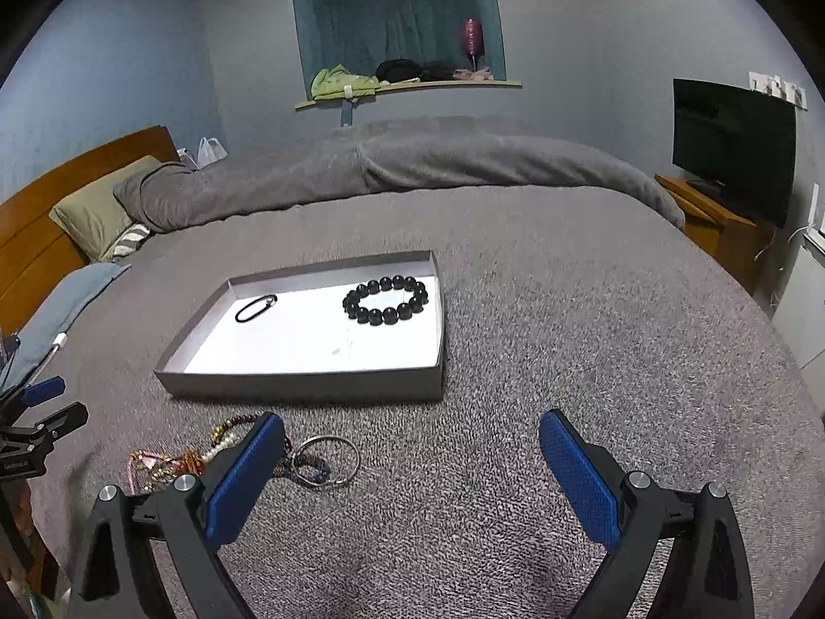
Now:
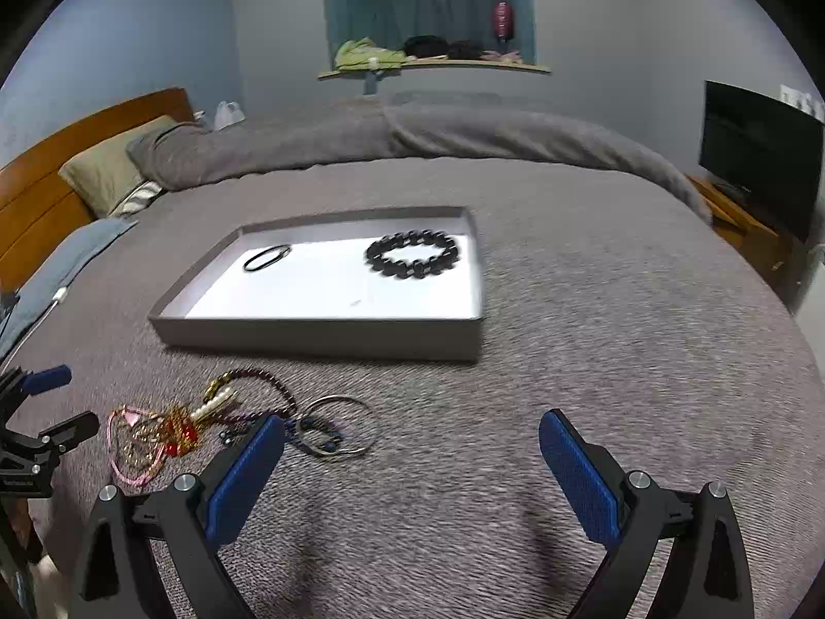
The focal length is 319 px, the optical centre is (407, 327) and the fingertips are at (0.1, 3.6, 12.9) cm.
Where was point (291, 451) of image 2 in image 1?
[289, 484]
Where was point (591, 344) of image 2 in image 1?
[544, 375]
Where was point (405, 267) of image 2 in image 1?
[378, 314]
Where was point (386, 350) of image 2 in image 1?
[363, 395]
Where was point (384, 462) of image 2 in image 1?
[363, 489]
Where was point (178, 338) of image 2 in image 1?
[182, 389]
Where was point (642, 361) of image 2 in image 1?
[593, 386]
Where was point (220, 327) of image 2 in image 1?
[219, 380]
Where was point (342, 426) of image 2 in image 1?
[329, 461]
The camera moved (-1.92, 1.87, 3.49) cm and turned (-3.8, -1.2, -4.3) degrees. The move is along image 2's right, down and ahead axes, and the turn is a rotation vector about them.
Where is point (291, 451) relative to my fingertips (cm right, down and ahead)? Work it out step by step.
Same point in image 1: (289, 484)
Lens distortion: too large to triangulate
Depth ≈ 16.4 cm
Right of the camera ≈ -6.7 cm
Down from the camera ≈ 7.1 cm
From the fingertips = (right, down, depth) − fingertips = (-6.7, 7.1, 16.4) − (0.1, 3.6, 12.9) = (-6.8, 3.5, 3.5) cm
Between the fingers? no
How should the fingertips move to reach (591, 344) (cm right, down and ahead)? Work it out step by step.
Same point in image 1: (544, 375)
Lens distortion: too large to triangulate
Depth ≈ 19.7 cm
Right of the camera ≈ 12.9 cm
Down from the camera ≈ 1.2 cm
From the fingertips = (right, down, depth) − fingertips = (12.9, 1.2, 19.7) − (0.1, 3.6, 12.9) = (12.8, -2.4, 6.8) cm
Between the fingers? no
